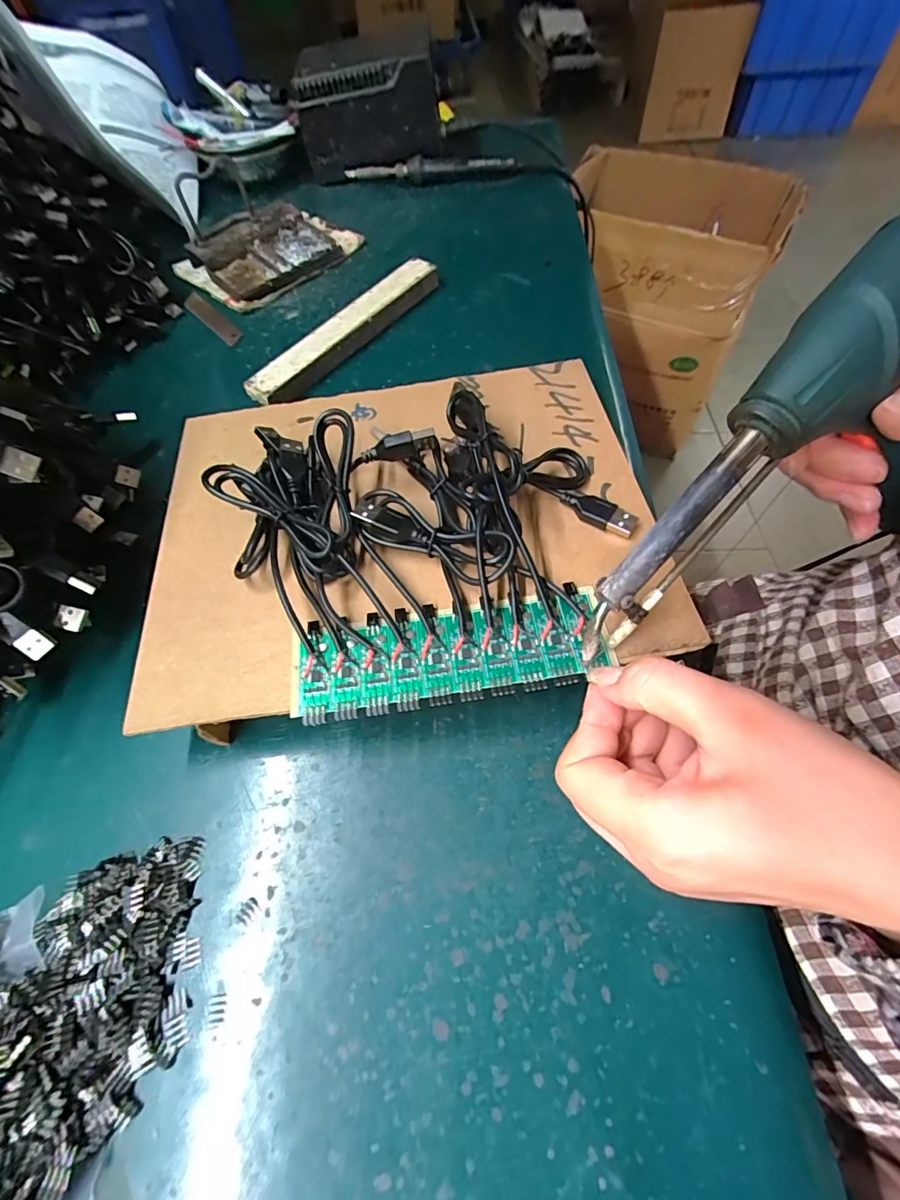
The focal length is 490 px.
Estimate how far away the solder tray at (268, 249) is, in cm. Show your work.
Opposite edges: (174, 270), (363, 239)
Real span ≈ 18.2 cm
Span in pixels = √((363 - 174)² + (270 - 239)²) = 192 px
Distance = focal length × real span / span in pixels = 490 × 18.2 / 192 = 46.4 cm
